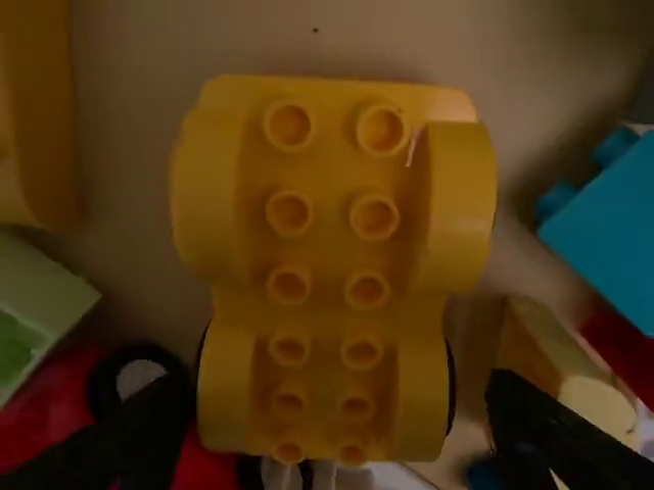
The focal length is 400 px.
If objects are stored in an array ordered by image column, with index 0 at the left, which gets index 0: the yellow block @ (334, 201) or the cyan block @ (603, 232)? The yellow block.
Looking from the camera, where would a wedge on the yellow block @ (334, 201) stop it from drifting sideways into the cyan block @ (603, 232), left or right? Right.
